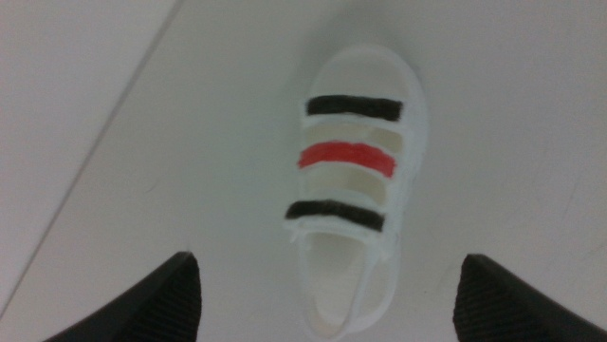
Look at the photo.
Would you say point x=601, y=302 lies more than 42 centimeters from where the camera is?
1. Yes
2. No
2.
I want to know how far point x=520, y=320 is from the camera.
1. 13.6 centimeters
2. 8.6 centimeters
2.
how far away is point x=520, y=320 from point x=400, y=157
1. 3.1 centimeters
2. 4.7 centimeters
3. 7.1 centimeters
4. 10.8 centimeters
4.
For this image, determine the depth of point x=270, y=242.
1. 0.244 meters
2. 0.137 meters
1.
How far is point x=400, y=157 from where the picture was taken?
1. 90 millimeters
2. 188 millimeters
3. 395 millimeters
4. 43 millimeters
2.
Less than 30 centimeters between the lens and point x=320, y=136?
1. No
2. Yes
2.
